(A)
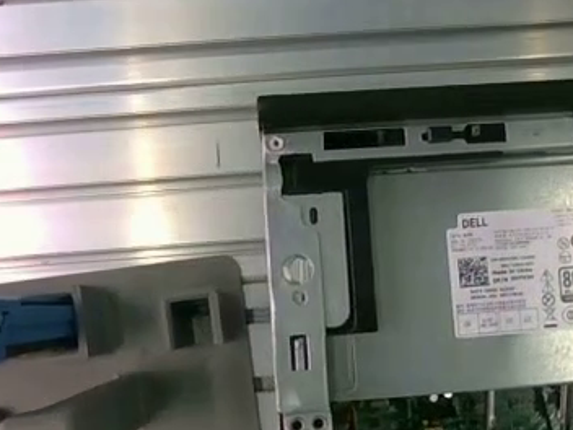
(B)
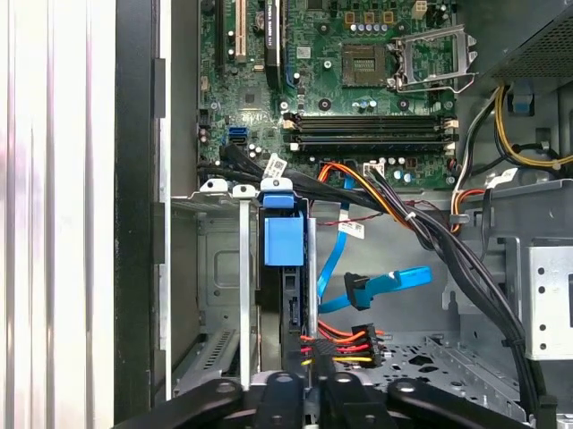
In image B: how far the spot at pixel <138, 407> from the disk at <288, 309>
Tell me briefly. Best guess: 89 mm.
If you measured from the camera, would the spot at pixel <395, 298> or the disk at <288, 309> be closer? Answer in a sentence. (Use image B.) The disk at <288, 309> is closer.
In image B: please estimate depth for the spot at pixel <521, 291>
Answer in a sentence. It's roughly 199 mm from the lens.
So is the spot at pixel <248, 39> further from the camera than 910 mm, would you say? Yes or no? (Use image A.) No.
